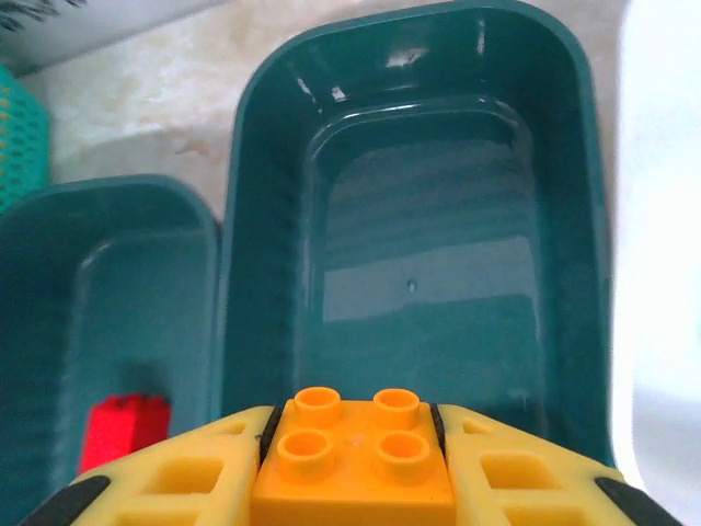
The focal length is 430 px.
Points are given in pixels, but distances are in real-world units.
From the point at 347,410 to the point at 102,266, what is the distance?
278 mm

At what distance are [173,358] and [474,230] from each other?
20.3 cm

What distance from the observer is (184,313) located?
11.02 inches

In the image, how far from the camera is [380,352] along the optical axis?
9.49 inches

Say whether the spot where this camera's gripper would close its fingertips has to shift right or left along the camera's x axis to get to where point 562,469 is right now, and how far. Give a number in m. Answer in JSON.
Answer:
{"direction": "right", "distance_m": 0.032}

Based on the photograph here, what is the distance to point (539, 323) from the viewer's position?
0.22 metres

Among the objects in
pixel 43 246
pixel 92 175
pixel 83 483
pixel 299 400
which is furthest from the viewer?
pixel 92 175

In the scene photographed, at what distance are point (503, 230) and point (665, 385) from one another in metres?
0.10

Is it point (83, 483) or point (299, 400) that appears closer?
point (83, 483)

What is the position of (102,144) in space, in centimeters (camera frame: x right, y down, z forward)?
(-19.3, -9.6, 33.2)

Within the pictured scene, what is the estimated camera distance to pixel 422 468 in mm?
70

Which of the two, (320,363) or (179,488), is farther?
(320,363)

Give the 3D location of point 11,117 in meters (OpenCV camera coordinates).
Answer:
(-0.243, -0.107, 0.305)

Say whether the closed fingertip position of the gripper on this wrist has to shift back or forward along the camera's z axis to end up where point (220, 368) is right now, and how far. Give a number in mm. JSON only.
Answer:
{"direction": "forward", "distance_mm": 102}

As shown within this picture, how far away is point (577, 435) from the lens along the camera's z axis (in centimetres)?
18.5

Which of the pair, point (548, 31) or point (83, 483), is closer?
point (83, 483)

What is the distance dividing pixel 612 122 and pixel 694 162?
0.142 ft

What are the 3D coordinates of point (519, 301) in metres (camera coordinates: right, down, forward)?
(0.089, 0.018, 0.225)

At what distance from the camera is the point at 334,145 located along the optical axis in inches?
10.64

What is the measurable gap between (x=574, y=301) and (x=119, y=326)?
277 mm

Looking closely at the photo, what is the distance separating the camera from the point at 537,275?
22.5 cm

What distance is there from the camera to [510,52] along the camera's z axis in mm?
209

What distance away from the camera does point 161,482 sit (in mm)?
68

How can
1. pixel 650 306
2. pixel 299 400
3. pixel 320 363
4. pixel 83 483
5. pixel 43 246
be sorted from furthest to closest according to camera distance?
pixel 43 246 > pixel 320 363 > pixel 650 306 > pixel 299 400 > pixel 83 483

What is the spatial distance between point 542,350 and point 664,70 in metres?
0.15

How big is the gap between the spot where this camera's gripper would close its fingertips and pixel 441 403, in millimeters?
146

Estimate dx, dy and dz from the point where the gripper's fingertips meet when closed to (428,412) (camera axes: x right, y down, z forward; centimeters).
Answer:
(1.5, -0.5, -0.5)
